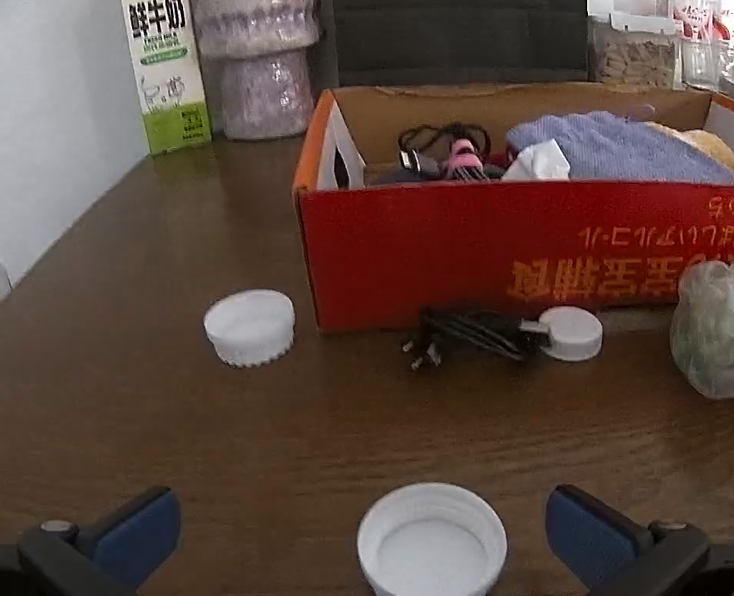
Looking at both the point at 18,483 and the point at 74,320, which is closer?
the point at 18,483

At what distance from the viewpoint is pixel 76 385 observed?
0.829 feet

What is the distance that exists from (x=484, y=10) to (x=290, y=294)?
39.1 cm

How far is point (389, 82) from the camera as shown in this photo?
0.559m

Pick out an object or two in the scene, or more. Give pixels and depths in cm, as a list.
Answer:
- brown table (154, 419): 22.8 cm
- white cap (432, 552): 15.3 cm

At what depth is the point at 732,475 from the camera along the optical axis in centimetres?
17.2

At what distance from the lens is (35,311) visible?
321mm

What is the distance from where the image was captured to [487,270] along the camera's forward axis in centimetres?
24.5

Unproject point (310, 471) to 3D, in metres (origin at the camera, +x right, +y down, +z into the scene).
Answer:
(-0.020, 0.061, 0.198)

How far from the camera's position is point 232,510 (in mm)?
184

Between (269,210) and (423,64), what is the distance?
10.06 inches

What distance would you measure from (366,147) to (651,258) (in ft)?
0.860

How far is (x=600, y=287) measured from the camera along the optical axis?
0.250m

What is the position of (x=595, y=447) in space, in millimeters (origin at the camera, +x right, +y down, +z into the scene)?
(83, 53, 193)

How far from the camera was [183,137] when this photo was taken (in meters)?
0.606

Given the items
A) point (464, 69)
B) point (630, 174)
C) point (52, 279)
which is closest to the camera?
point (630, 174)

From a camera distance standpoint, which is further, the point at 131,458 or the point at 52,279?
the point at 52,279

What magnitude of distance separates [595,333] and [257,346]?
0.483 ft
